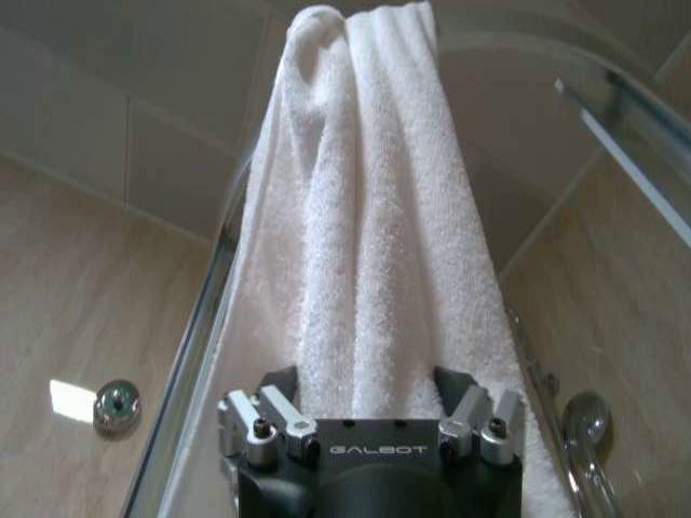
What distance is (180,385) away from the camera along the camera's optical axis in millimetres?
455

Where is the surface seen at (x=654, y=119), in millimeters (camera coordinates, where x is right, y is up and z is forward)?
(379, 131, 434)

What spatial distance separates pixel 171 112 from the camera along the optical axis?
92.9cm

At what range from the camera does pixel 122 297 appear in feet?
3.08

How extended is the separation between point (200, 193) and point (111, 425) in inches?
20.46

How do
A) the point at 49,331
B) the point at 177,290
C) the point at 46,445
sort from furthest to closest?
the point at 177,290, the point at 49,331, the point at 46,445

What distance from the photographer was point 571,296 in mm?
928

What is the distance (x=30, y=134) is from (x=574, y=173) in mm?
1509

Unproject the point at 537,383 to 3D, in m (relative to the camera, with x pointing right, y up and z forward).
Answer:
(0.498, -0.243, 0.922)

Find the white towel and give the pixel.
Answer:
(362, 216)

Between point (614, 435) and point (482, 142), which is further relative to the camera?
point (482, 142)

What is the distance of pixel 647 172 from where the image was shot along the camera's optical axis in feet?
1.24

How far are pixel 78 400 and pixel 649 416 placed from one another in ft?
3.95

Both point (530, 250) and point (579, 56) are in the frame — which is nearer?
point (579, 56)

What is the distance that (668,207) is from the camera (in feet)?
1.11

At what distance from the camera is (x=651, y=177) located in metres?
0.37

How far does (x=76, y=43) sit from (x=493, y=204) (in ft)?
3.71

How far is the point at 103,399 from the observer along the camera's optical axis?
2.549ft
